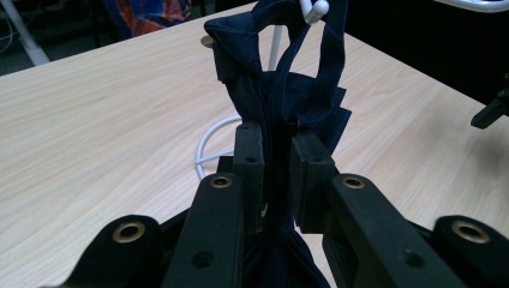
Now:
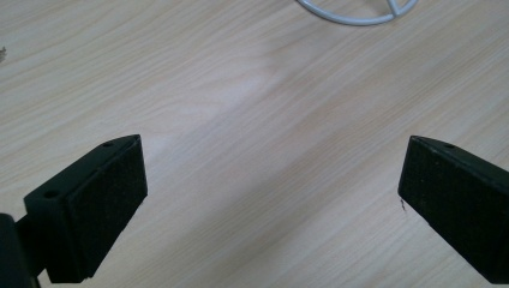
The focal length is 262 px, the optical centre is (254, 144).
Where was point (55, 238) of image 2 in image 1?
on the gripper
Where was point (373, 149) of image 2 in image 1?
out of view
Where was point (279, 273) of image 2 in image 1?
out of view
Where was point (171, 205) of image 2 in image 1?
out of view
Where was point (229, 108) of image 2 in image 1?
out of view
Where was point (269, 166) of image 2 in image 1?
out of view
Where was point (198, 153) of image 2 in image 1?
out of view
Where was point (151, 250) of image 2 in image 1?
out of view
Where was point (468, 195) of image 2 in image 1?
on the gripper
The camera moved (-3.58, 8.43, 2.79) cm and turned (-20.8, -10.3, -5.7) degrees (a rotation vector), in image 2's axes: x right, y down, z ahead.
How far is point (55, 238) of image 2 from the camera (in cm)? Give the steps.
In image 1: it moves with the camera, so can't triangulate
Depth by eye ≈ 5.8 cm
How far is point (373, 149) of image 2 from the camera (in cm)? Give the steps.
In image 1: out of view, so can't triangulate
Depth by eye ≈ 20.1 cm
